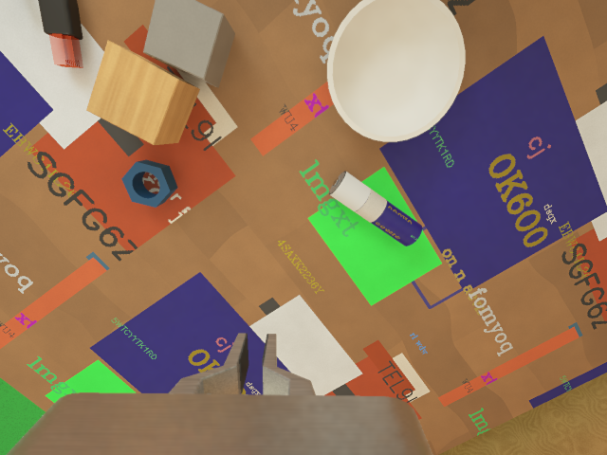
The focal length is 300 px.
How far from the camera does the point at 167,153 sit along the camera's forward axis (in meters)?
0.19

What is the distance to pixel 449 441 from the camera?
28.0 cm

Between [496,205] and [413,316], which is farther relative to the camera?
[413,316]

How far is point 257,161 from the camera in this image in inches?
7.71

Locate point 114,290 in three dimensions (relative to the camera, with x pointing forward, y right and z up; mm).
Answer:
(221, -141, -47)

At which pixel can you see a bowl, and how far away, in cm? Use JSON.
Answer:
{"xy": [395, 67], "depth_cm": 17.7}

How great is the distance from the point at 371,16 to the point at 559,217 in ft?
0.62

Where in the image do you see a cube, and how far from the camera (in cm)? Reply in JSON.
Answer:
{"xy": [141, 97], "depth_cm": 14.9}

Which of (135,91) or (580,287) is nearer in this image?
(135,91)

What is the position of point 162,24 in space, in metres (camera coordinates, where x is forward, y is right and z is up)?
(0.144, -0.068, 0.098)

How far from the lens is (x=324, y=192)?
204mm

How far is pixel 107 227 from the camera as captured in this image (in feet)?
0.68

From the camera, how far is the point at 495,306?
0.774ft

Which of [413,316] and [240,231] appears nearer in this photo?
[240,231]

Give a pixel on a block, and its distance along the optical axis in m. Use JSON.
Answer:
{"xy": [190, 39], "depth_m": 0.146}

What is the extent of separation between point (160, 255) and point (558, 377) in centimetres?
34.7

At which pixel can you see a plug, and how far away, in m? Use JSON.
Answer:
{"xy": [63, 30], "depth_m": 0.160}

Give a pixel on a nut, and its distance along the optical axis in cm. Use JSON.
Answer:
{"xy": [139, 188], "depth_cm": 19.2}

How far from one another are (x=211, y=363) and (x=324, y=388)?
9.9 centimetres

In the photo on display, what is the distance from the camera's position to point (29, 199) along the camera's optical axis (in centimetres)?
19.9

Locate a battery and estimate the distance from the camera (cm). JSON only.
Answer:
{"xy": [376, 209], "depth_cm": 18.9}

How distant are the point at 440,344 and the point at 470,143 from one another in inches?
6.30

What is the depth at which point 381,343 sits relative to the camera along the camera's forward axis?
24.4cm
